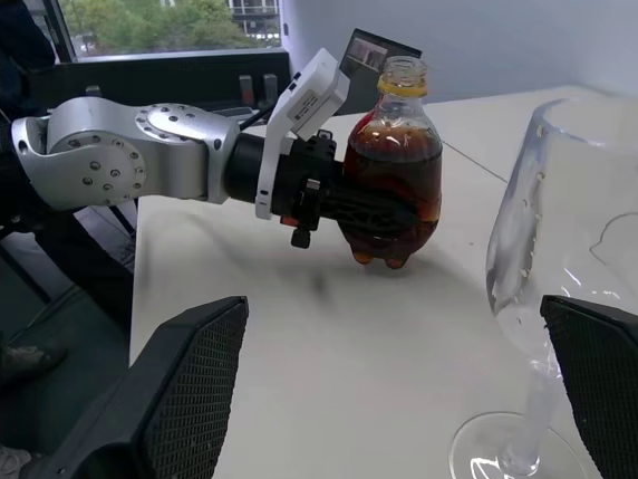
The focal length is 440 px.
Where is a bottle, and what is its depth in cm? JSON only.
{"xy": [394, 153], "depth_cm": 28.6}
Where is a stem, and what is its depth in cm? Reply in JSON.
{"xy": [520, 457], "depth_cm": 22.0}
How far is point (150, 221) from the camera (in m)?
0.41
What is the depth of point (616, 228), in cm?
12.4
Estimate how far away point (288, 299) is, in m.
0.32
